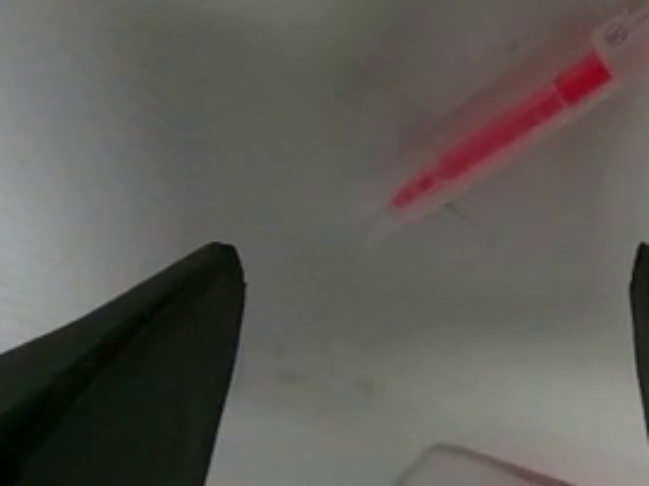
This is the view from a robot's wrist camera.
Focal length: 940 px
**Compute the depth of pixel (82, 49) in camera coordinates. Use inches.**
5.9

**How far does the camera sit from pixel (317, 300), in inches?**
7.3

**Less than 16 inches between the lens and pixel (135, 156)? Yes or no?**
Yes.

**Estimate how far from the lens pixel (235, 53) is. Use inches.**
5.8

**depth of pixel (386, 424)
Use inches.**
8.3

